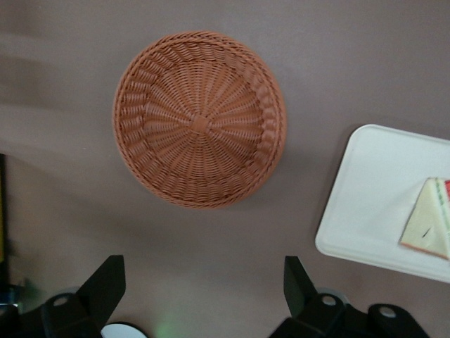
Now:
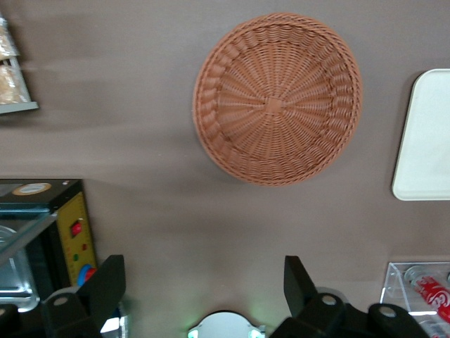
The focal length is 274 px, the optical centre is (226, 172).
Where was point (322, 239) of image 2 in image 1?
[236, 274]
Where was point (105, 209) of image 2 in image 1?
[24, 190]
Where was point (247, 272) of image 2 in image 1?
[155, 288]
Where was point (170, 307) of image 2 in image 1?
hidden
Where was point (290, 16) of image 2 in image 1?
[220, 37]
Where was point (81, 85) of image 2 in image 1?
[17, 62]
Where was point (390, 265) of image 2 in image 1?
hidden
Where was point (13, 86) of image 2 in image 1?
out of view
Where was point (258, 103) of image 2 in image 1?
[184, 119]
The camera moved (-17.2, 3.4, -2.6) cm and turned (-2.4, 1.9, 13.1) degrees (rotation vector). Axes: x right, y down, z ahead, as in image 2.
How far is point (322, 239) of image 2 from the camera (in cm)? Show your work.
Same point in image 1: (236, 274)
Lens distortion: small
With the camera's turn undone = (236, 274) rotated by (2.4, -1.9, -13.1) degrees = (248, 257)
Disparity in x = 248 − 322 = -74 px
Pixels from centre = 248 − 226 = 22 px
Depth = (focal length × move right − pixels from centre × move ahead) ÷ disparity = (274 × (-17.2) − 22 × (-2.6)) ÷ (-74) = (-4712.8 − (-57.2)) ÷ (-74) = -4655.6 ÷ (-74) = 62.9 cm
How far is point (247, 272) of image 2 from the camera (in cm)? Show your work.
Same point in image 1: (155, 288)
Lens distortion: small
With the camera's turn undone = (155, 288) rotated by (2.4, -1.9, -13.1) degrees = (173, 289)
Disparity in x = 173 − 247 = -74 px
Pixels from centre = 173 − 226 = -53 px
Depth = (focal length × move right − pixels from centre × move ahead) ÷ disparity = (274 × (-17.2) − (-53) × (-2.6)) ÷ (-74) = (-4712.8 − 137.8) ÷ (-74) = -4850.6 ÷ (-74) = 65.5 cm
